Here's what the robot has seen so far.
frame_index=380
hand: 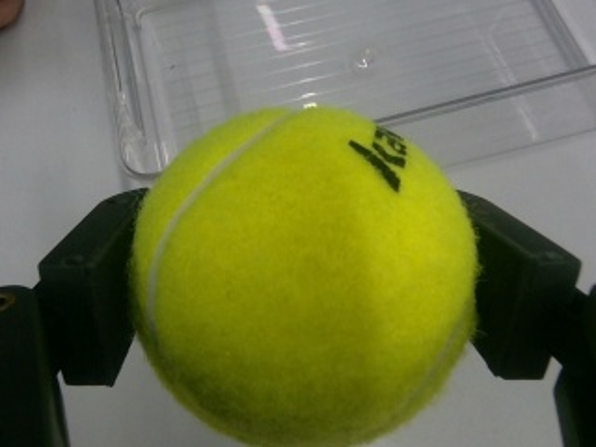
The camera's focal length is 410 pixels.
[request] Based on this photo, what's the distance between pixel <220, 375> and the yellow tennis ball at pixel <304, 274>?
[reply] 2.1 cm
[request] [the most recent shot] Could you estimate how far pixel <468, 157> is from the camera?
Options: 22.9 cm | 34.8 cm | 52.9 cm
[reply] 22.9 cm
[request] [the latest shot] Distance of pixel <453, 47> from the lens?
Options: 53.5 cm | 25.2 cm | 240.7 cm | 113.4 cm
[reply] 25.2 cm
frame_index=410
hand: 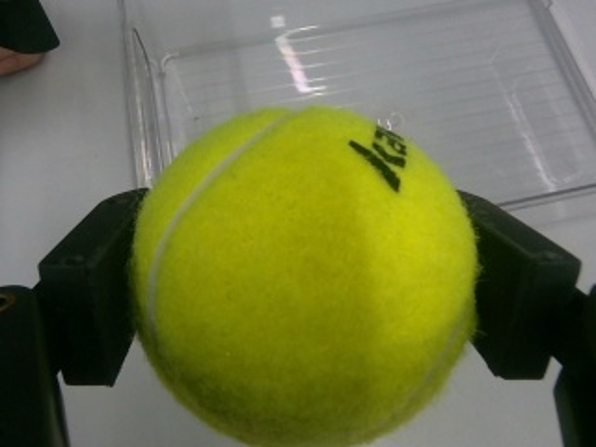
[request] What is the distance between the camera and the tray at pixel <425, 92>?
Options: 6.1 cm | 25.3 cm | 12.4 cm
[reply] 25.3 cm
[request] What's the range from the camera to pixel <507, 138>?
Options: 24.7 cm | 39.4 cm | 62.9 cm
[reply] 24.7 cm
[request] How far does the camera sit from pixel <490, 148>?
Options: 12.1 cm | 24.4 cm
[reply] 24.4 cm
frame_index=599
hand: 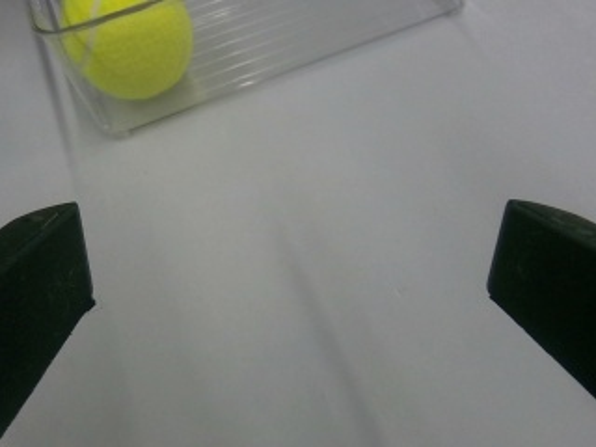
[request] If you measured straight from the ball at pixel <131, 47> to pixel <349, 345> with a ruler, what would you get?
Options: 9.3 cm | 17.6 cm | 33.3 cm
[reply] 17.6 cm
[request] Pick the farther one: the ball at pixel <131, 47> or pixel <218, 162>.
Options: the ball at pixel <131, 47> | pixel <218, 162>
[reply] pixel <218, 162>
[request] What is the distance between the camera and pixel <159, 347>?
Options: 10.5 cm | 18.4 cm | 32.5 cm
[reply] 18.4 cm
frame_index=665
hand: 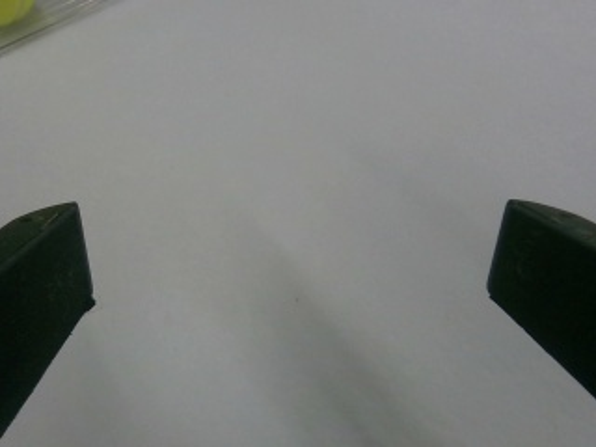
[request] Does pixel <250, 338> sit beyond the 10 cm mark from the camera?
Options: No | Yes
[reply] Yes
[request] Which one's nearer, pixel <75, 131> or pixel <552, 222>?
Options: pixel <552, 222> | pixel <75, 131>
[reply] pixel <552, 222>
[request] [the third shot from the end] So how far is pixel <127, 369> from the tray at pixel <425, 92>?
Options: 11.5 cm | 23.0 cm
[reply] 23.0 cm
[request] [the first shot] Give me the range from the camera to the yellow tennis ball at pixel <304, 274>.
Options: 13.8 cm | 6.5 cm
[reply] 6.5 cm
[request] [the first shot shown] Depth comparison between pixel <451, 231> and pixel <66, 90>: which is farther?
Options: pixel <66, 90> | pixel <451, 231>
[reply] pixel <66, 90>
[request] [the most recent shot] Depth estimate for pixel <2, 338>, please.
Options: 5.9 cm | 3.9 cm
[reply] 5.9 cm
